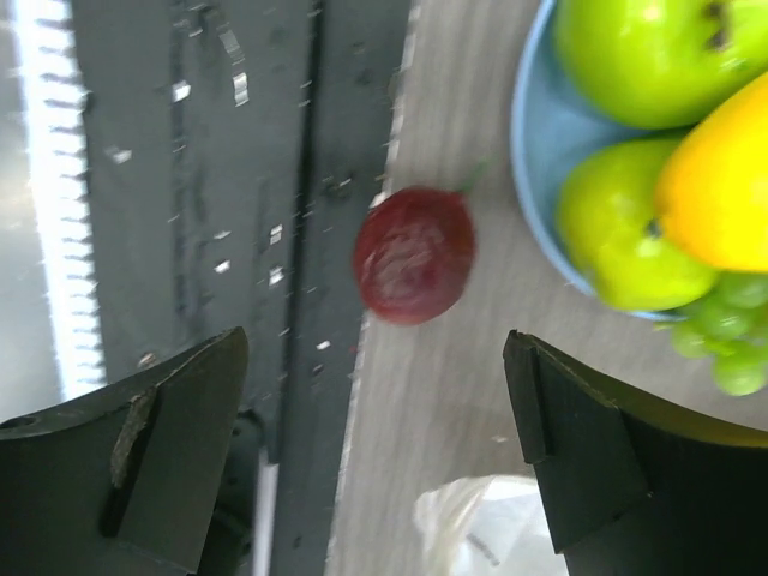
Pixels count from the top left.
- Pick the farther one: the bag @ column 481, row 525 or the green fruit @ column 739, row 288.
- the bag
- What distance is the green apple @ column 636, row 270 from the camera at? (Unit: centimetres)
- Looks like 17.8 cm.
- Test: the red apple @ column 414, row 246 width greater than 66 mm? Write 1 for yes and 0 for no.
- 0
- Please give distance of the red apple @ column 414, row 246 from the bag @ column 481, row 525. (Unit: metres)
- I get 0.175 m.
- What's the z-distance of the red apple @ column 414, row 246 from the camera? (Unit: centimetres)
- 19.1 cm from the camera.
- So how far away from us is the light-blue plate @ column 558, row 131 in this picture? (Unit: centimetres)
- The light-blue plate @ column 558, row 131 sits about 21.4 cm away.
